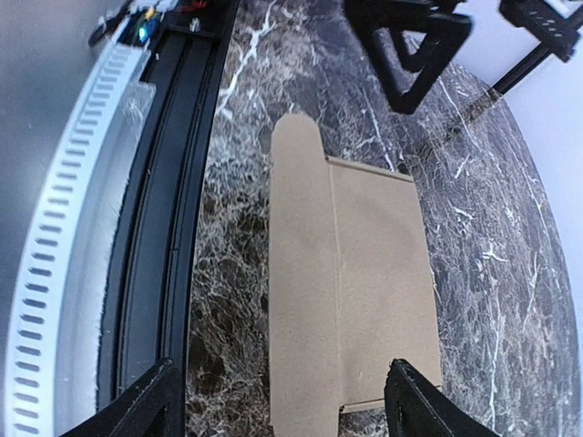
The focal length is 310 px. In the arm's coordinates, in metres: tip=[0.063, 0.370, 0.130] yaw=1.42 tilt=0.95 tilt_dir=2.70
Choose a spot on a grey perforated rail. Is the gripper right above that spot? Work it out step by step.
Grey perforated rail: at (35, 316)
Where the gripper would land: (220, 367)
Error right in the picture ~ -0.133 m
Error up in the picture ~ 0.016 m
Picture right, in the arm's axes = (cos(yaw), sin(yaw)) = (cos(1.42), sin(1.42)) = (0.150, 0.989)
Picture up, in the arm's axes = (-sin(yaw), cos(yaw)) = (-0.989, 0.150)
Move = error right * picture right + error up * picture up = -0.133 * (0.150, 0.989) + 0.016 * (-0.989, 0.150) = (-0.036, -0.129) m
New position = tip + move = (0.063, 0.370) + (-0.036, -0.129) = (0.027, 0.241) m
Distance to move = sqrt((-0.036)**2 + (-0.129)**2) = 0.134 m
Lined up (within 0.02 m)? 0.134 >= 0.02, so no
